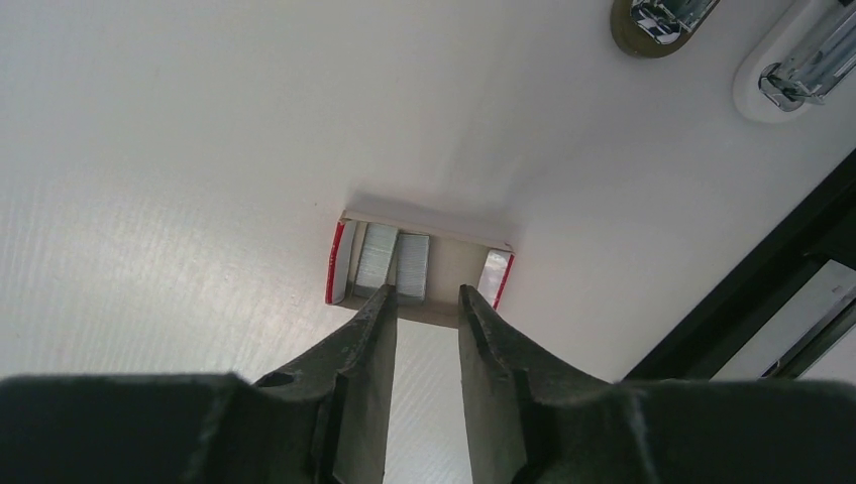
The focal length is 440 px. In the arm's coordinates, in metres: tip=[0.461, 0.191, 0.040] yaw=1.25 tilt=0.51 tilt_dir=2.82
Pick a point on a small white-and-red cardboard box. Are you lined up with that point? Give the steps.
Small white-and-red cardboard box: pixel (470, 259)
Where the gripper would land: (426, 258)
Error right in the picture: about 0.018 m
Error up in the picture: about 0.000 m
Picture right, in the arm's axes = (cos(yaw), sin(yaw)) = (cos(1.25), sin(1.25)) = (0.315, 0.949)
Picture up, in the arm's axes = (-sin(yaw), cos(yaw)) = (-0.949, 0.315)
Move = error right * picture right + error up * picture up = 0.018 * (0.315, 0.949) + 0.000 * (-0.949, 0.315) = (0.006, 0.017) m
Goal = tip + move = (0.461, 0.191) + (0.006, 0.017) = (0.467, 0.208) m
Length of the move = sqrt(0.006^2 + 0.017^2) = 0.018 m
Lined up (within 0.02 m)? 0.018 < 0.02, so yes
